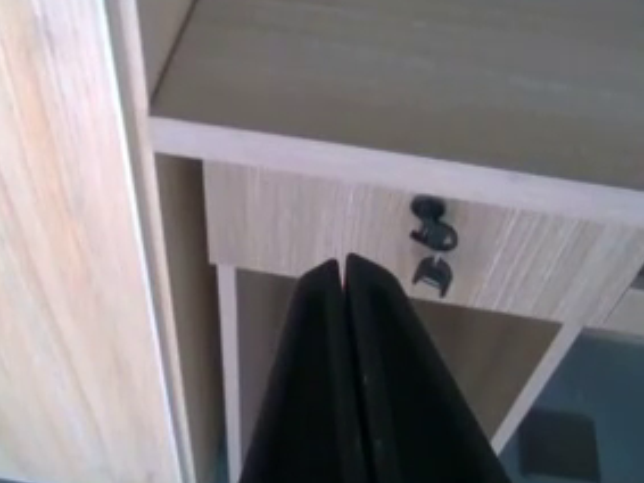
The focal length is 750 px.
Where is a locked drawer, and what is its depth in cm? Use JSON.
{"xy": [538, 265], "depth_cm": 46.4}
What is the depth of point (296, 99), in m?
0.425
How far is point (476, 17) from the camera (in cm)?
47.6
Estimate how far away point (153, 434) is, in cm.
72.1
